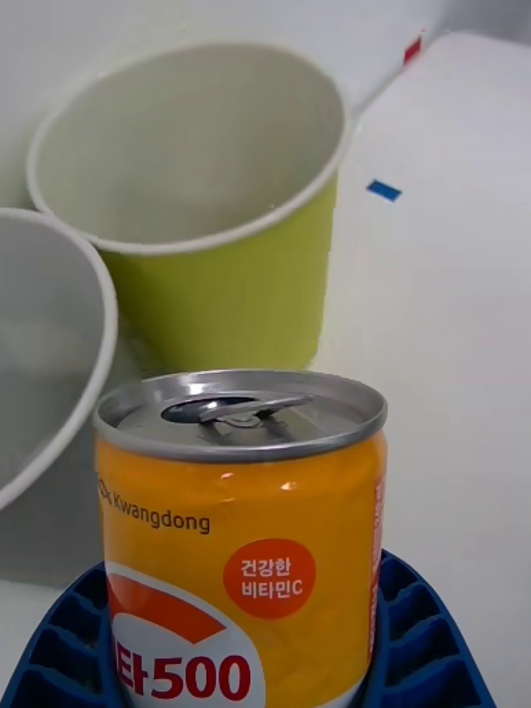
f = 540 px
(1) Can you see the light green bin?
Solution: Yes
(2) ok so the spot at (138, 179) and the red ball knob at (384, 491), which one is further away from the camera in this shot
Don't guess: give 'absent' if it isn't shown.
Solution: absent
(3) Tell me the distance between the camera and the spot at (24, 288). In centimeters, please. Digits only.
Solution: 35.8
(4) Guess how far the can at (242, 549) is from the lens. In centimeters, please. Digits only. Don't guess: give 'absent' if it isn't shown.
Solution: 7.9
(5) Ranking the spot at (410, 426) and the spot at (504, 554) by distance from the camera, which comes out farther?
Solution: spot at (410, 426)
